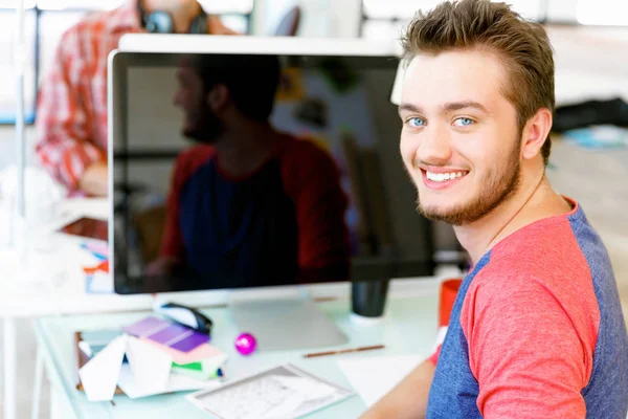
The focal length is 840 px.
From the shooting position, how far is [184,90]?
1426mm

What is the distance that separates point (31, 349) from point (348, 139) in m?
1.82

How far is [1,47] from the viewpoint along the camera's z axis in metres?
6.57

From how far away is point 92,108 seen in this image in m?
2.89

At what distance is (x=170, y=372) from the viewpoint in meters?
1.37

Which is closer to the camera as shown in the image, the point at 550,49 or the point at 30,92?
the point at 550,49

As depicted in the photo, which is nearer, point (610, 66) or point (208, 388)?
point (208, 388)

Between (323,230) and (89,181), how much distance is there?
1.16 m

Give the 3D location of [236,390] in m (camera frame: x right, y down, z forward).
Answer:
(-0.12, 0.29, 1.34)

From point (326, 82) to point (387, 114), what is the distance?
0.14m

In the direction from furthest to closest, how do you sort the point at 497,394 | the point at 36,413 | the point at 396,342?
the point at 36,413
the point at 396,342
the point at 497,394

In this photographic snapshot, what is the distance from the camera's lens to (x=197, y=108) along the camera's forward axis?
144cm

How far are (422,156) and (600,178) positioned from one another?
5.16 meters

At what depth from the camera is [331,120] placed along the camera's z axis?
4.99ft

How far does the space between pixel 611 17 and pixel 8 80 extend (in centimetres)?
807

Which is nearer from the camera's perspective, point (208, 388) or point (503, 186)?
point (503, 186)

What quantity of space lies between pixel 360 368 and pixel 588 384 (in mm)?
557

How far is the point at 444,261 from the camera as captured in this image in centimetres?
165

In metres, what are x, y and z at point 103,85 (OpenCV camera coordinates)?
(-0.72, -0.42, 2.85)

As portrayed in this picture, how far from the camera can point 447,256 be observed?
165 cm

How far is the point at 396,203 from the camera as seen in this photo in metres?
1.59

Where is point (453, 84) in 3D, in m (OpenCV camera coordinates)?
(0.17, -0.16, 1.04)

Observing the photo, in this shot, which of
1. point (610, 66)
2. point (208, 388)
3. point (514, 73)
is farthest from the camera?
point (610, 66)
